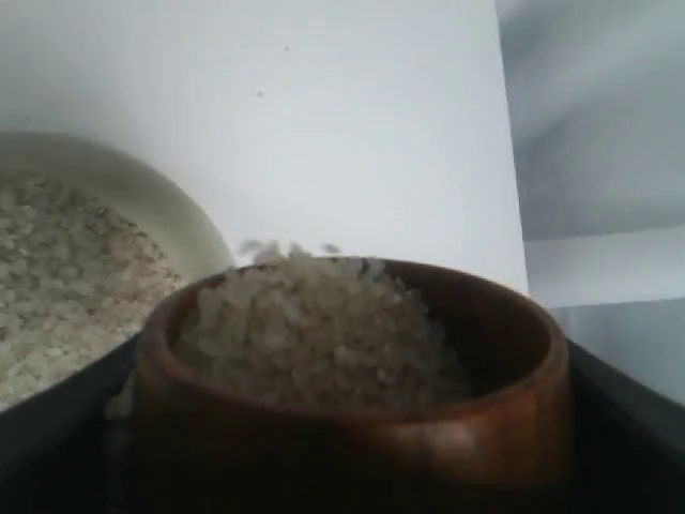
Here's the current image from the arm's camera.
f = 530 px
Does the camera see the cup near <353, 429> from a shorter distance than the surface at <380, 246>?
Options: Yes | No
Answer: Yes
Is the surface at <524, 436> set back farther from the camera than the surface at <56, 200>?
Options: Yes | No
Answer: No
30 cm — is the surface at <560, 135> closer than that to the camera?
Options: No | Yes
Answer: No
The cup near <353, 429> to the surface at <507, 443>, how far, in centimetres?
Answer: 2.3 cm
What's the camera depth reading for the surface at <481, 150>?
Options: 34.0 cm | 48.1 cm | 68.1 cm | 96.4 cm
Answer: 48.1 cm
From the camera's point of view, is the surface at <537, 229> more than 100 cm away?
Options: No | Yes
Answer: No
What is the depth value of the surface at <507, 443>?
Options: 7.1 cm | 11.8 cm
Answer: 7.1 cm
If you stretched a string from the surface at <524, 436> straight to the surface at <56, 200>, how long would it be?
Options: 16.1 cm | 41.4 cm | 25.8 cm | 10.0 cm
Answer: 16.1 cm
